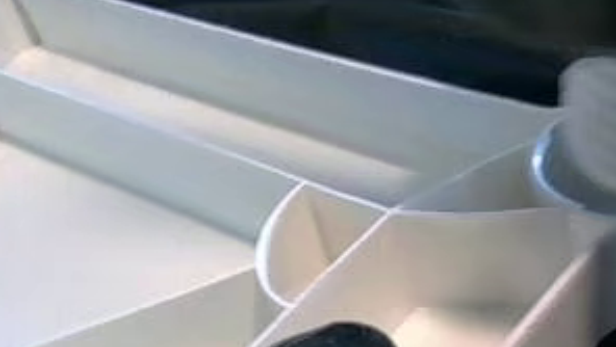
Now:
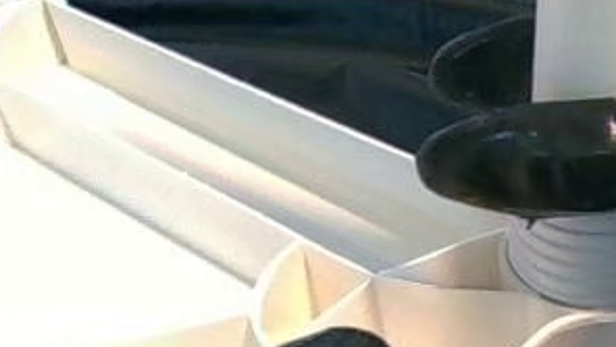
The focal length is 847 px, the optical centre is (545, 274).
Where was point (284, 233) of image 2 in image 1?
[285, 179]
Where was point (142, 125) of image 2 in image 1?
[124, 91]
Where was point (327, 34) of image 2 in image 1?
out of view
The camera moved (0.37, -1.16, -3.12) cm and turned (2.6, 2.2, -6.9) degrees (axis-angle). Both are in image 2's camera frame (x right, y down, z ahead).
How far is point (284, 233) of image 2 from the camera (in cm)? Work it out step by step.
Same point in image 1: (285, 179)
Lens distortion: small
Without the rotation = (285, 179) rotated by (-2.6, -2.2, 6.9) degrees = (262, 184)
Disparity in y = 184 - 233 = -49 px
Pixels from centre = 184 - 274 = -90 px
Depth = (focal length * move down - pixels from centre * move ahead) / disparity = (847 * (-1.16) - (-90) * (-3.12)) / (-49) = (-982.52 - 280.8) / (-49) = -1263.32 / (-49) = 25.8 cm
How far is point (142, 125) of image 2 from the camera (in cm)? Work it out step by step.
Same point in image 1: (124, 91)
Lens distortion: small
Without the rotation = (124, 91) rotated by (-2.6, -2.2, 6.9) degrees = (110, 76)
Disparity in y = 76 - 125 = -49 px
Pixels from centre = 76 - 274 = -198 px
Depth = (focal length * move down - pixels from centre * move ahead) / disparity = (847 * (-1.16) - (-198) * (-3.12)) / (-49) = (-982.52 - 617.76) / (-49) = -1600.28 / (-49) = 32.7 cm
